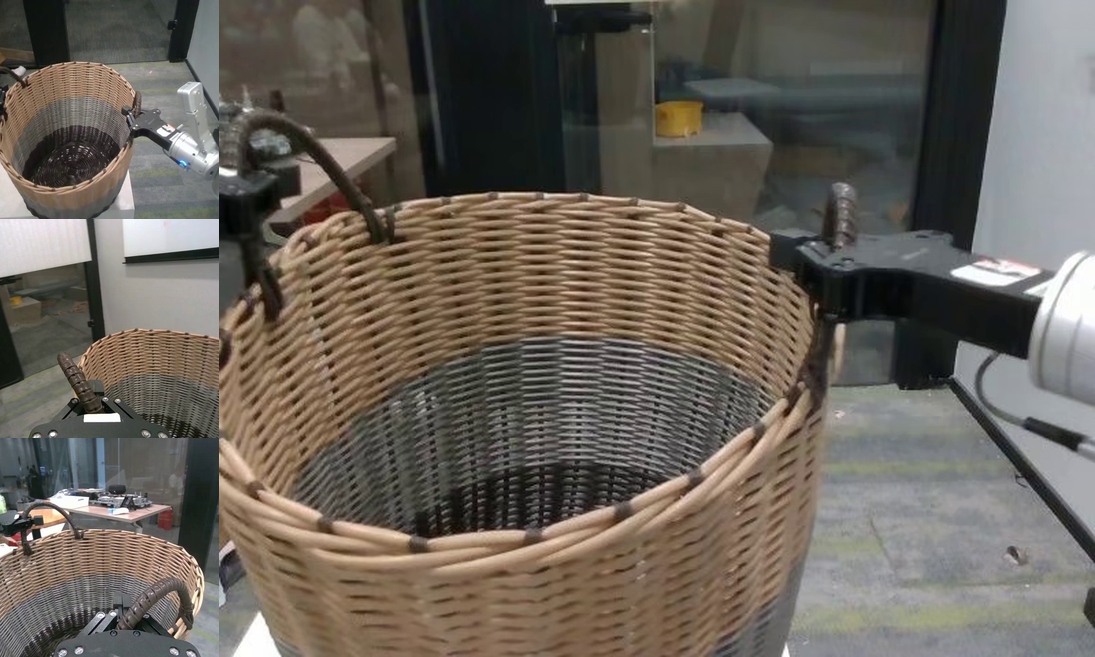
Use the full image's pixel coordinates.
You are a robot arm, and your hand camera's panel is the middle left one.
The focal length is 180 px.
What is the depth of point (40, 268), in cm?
162.2
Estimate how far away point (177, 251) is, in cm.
115.7
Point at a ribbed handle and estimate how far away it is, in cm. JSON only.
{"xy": [77, 382], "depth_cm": 12.9}
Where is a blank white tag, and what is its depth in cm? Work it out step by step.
Position in the image: (101, 418)
Opposite edges: (83, 417), (119, 417)
Span in the image = 119 - 83 = 36 px
Real span: about 2.3 cm
Distance = focal length * real span / span in the image = 180 * 2.3 / 36 = 11.5 cm
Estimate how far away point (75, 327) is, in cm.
203.5
